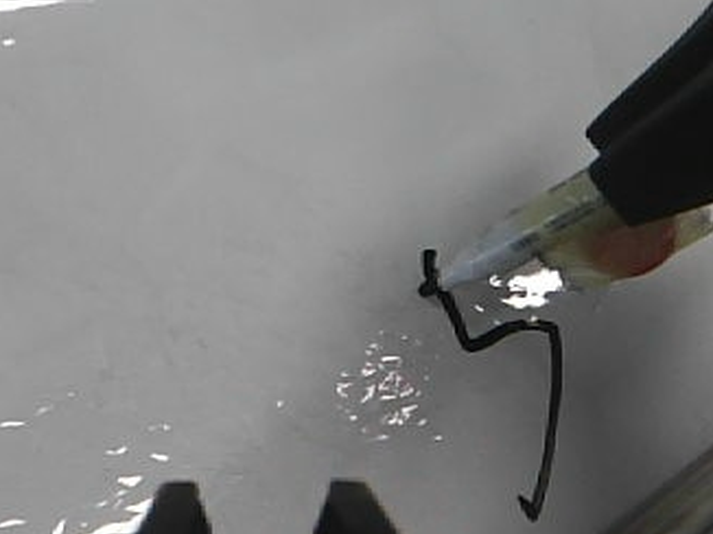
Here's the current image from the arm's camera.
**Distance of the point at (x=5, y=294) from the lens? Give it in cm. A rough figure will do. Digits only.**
25

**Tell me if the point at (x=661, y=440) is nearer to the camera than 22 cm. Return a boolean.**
false

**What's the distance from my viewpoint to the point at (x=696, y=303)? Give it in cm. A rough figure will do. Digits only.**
38

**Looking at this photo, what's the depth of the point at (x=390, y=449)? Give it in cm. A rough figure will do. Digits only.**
30

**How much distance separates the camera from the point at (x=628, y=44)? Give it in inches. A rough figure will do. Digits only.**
15

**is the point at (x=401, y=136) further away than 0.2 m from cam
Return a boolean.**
true

